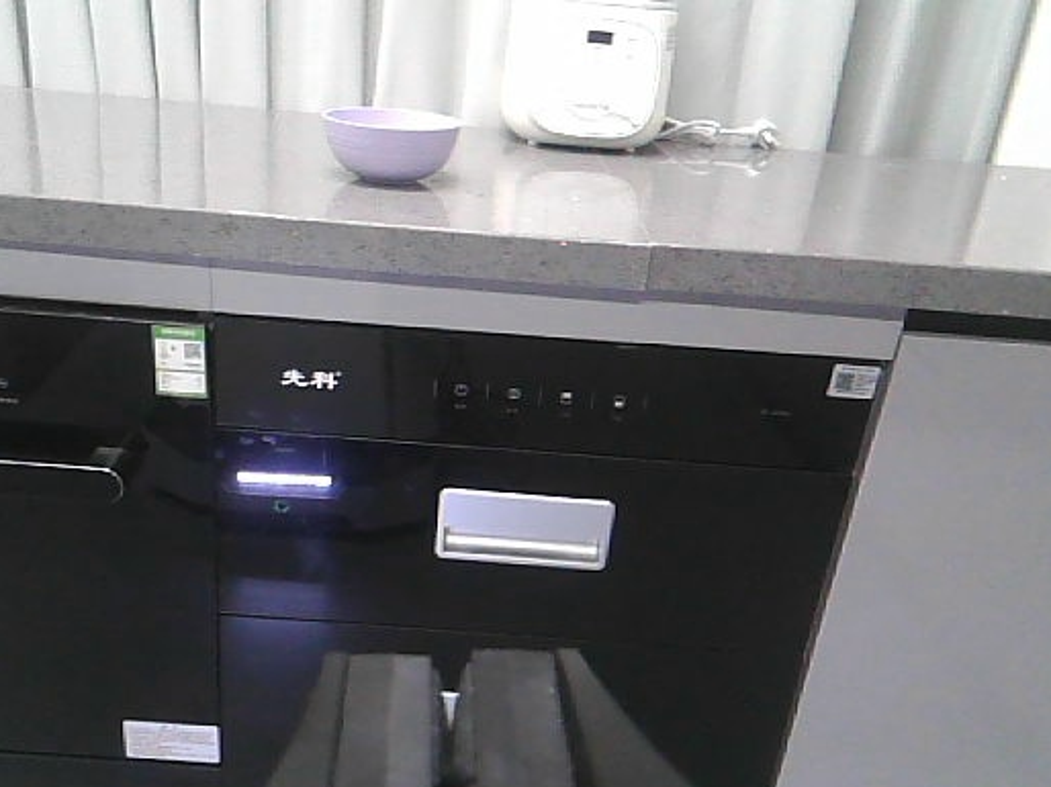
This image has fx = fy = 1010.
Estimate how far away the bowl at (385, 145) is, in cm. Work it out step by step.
Physical size ≈ 11.5 cm
Opposite edges: (330, 145), (452, 145)
Size in the image = 452 - 330 = 122 px
Depth = focal length · physical size / size in the image = 1010 · 11.5 / 122 = 95.2 cm
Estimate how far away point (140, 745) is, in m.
1.077
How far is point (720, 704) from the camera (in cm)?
104.1
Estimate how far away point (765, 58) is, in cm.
137.1
